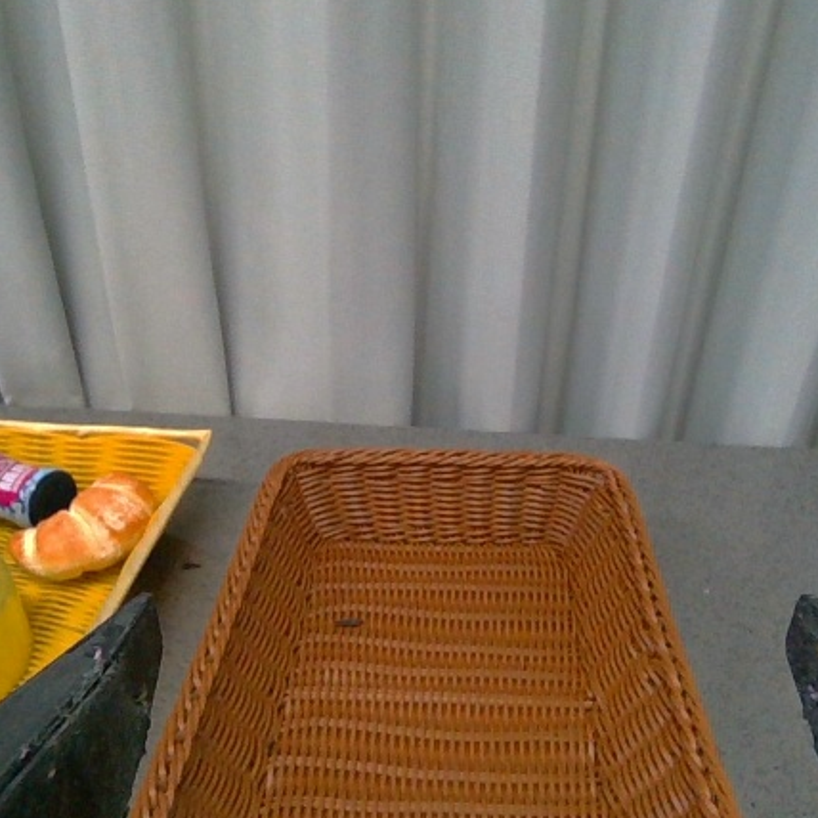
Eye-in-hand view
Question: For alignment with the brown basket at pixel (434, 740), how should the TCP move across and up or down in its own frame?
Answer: Right 1.1 cm and down 26.2 cm.

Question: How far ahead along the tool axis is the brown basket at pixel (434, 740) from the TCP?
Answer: Approximately 18.9 cm.

